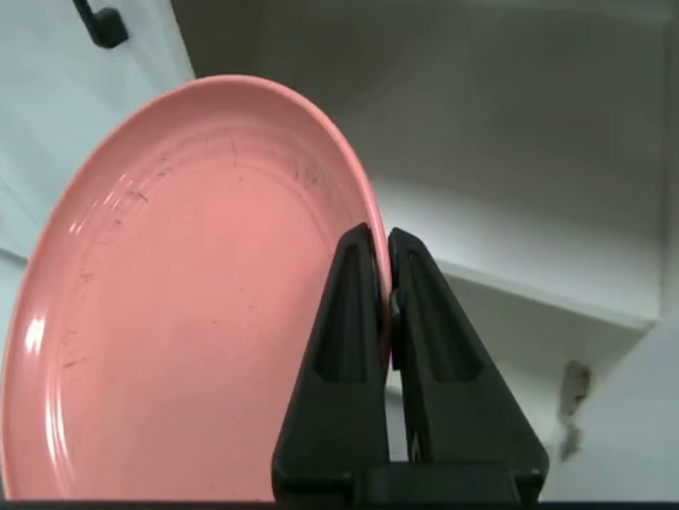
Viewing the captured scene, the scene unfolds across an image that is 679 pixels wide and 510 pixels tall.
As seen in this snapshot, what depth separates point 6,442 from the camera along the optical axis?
168 mm

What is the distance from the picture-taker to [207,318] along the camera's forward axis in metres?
0.160

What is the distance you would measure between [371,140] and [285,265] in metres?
0.340

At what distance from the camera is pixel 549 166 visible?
0.415m

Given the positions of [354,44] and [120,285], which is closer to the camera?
[120,285]

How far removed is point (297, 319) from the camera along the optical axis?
5.59 inches

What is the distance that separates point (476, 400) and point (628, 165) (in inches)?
16.54

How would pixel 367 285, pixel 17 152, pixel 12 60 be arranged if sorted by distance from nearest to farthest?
pixel 367 285 < pixel 12 60 < pixel 17 152

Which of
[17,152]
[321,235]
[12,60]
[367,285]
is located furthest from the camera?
[17,152]

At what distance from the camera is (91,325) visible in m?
0.182

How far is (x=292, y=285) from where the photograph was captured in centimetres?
14.5

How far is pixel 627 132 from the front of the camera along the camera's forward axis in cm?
43.0

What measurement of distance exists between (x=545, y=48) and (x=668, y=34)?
0.125 m

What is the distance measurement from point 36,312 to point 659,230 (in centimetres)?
42.0

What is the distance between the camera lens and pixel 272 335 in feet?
0.478

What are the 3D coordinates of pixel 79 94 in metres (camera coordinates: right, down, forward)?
(-0.210, -0.130, 0.370)

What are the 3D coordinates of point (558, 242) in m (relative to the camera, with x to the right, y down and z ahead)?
(0.177, -0.009, 0.367)

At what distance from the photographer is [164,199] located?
175 millimetres

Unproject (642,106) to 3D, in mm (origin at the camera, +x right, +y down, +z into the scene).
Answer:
(304, -148, 448)

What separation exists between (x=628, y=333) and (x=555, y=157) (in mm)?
168

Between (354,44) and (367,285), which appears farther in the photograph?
(354,44)

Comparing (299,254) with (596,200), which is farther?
(596,200)

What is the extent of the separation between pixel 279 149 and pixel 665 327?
0.900ft
